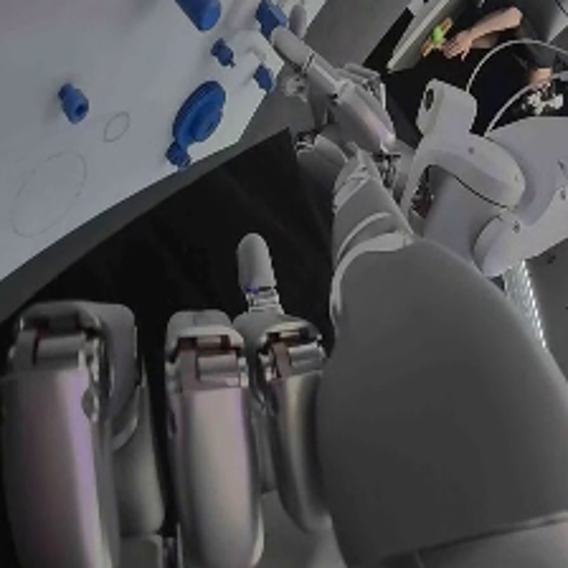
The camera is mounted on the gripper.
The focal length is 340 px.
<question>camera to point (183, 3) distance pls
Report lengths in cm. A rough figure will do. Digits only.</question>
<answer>15</answer>
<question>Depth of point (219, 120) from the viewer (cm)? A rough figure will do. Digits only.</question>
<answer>33</answer>
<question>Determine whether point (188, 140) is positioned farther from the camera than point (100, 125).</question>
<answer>Yes</answer>
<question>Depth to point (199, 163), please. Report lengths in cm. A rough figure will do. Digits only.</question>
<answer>44</answer>
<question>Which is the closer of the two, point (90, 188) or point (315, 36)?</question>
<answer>point (90, 188)</answer>
